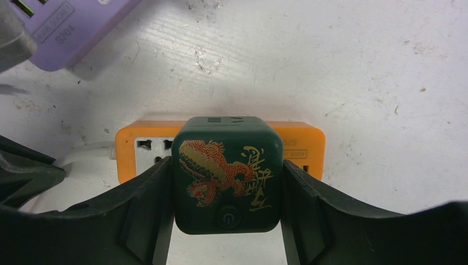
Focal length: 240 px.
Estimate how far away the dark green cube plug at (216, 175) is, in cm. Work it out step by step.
True span ≈ 5.2 cm
Opposite edges: (173, 175), (281, 175)
Span in the image = 281 - 173 = 108 px
Depth = focal length * true span / span in the image = 240 * 5.2 / 108 = 11.6 cm
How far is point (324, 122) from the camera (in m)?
0.21
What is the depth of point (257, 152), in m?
0.11
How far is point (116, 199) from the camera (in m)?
0.08
